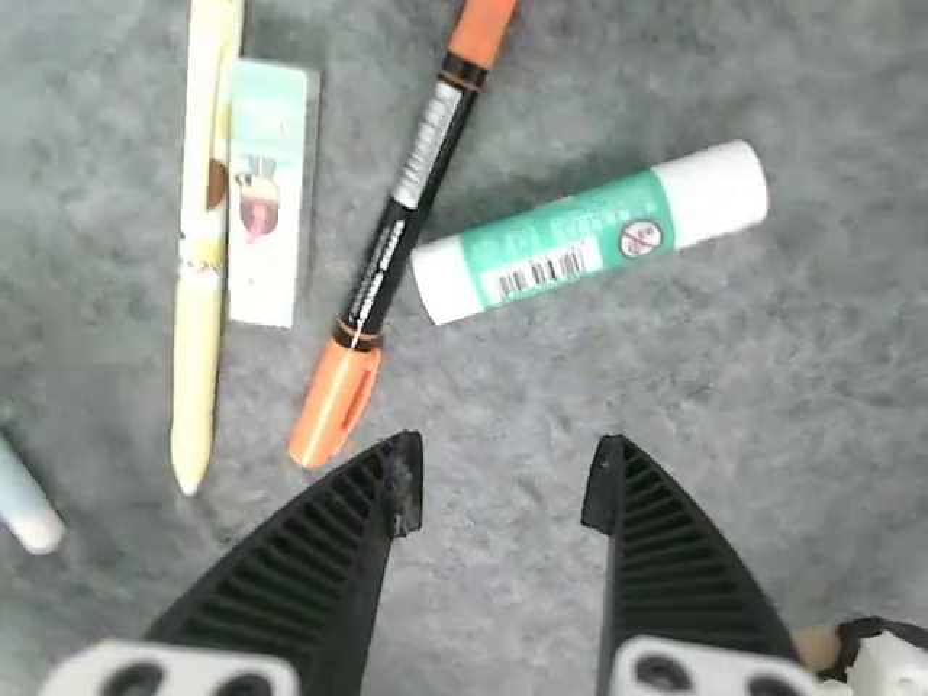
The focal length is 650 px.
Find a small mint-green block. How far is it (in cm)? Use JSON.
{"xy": [271, 190], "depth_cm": 14.7}
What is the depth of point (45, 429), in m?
0.191
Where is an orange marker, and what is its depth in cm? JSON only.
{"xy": [399, 247], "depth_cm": 16.1}
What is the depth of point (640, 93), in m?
0.153
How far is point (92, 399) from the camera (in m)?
0.187
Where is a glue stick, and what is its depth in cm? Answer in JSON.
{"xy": [587, 234], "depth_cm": 14.8}
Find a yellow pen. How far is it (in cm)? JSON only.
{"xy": [200, 247], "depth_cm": 15.9}
